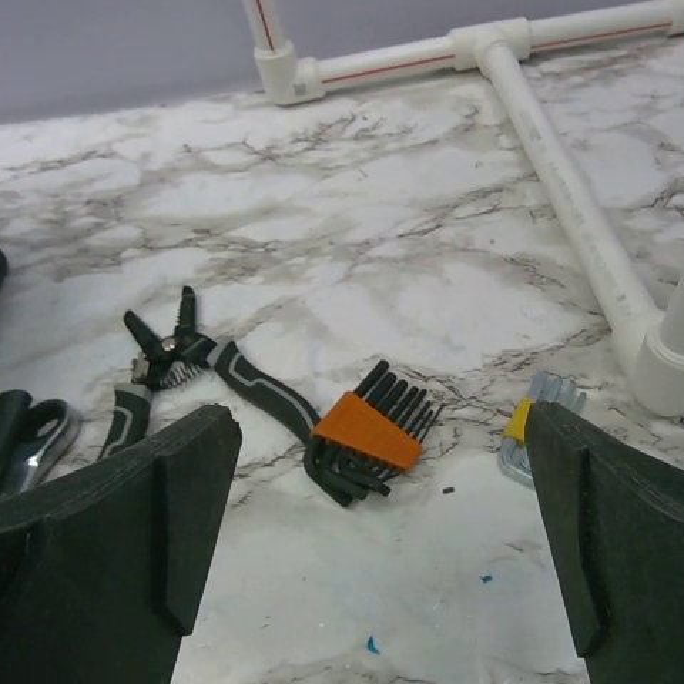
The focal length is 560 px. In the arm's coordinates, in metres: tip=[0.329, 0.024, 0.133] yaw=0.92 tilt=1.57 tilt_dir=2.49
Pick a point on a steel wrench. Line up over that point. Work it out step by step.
Steel wrench: at (29, 436)
Going straight down, the gripper lands at: (420, 570)
Gap right in the picture ≈ -0.207 m
Gap up in the picture ≈ 0.075 m
Picture right, in the arm's axes = (cos(yaw), sin(yaw)) = (cos(0.92), sin(0.92)) = (0.606, 0.796)
Picture up, in the arm's axes = (-sin(yaw), cos(yaw)) = (-0.796, 0.606)
Move = gap right · picture right + gap up · picture up = -0.207 · (0.606, 0.796) + 0.075 · (-0.796, 0.606) = (-0.185, -0.119) m
New position = tip + move = (0.329, 0.024) + (-0.185, -0.119) = (0.144, -0.095) m
Length of the move = √((-0.185)² + (-0.119)²) = 0.220 m
Lined up already (within 0.02 m)? 0.220 ≥ 0.02, so no
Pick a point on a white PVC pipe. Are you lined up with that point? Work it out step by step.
White PVC pipe: at (572, 184)
Going straight down, the gripper lands at: (420, 570)
Gap right in the picture ≈ 0.106 m
Gap up in the picture ≈ 0.220 m
Picture right, in the arm's axes = (cos(yaw), sin(yaw)) = (cos(0.92), sin(0.92)) = (0.606, 0.796)
Picture up, in the arm's axes = (-sin(yaw), cos(yaw)) = (-0.796, 0.606)
Move = gap right · picture right + gap up · picture up = 0.106 · (0.606, 0.796) + 0.220 · (-0.796, 0.606) = (-0.111, 0.218) m
New position = tip + move = (0.329, 0.024) + (-0.111, 0.218) = (0.218, 0.242) m
Length of the move = √((-0.111)² + 0.218²) = 0.245 m
Lined up (within 0.02 m)? 0.245 ≥ 0.02, so no
